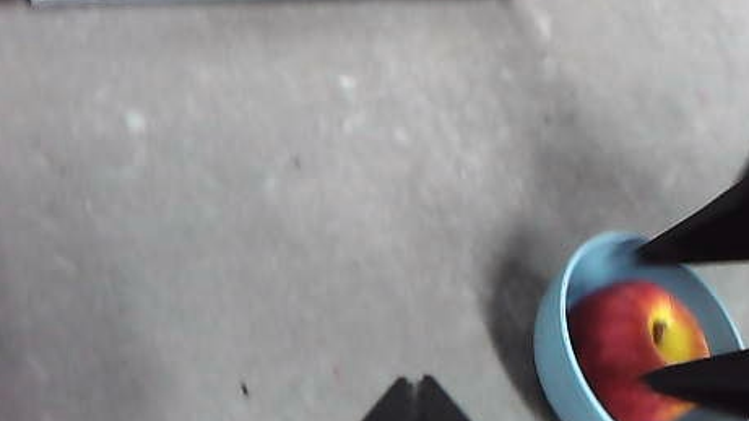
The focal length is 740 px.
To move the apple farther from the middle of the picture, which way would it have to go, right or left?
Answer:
right
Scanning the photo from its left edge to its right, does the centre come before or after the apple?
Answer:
before
